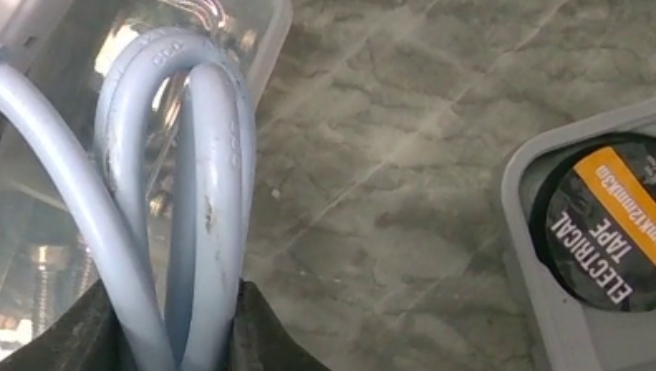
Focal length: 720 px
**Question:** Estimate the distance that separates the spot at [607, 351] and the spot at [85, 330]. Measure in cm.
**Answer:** 15.1 centimeters

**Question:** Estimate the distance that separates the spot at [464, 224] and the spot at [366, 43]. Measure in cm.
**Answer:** 5.6 centimeters

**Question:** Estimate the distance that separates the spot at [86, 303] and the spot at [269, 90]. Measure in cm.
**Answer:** 9.8 centimeters

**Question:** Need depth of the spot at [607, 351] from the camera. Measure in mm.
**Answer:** 205 millimeters

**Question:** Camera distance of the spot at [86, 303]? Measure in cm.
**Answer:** 11.8 centimeters

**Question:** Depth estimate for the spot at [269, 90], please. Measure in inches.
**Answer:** 7.9 inches

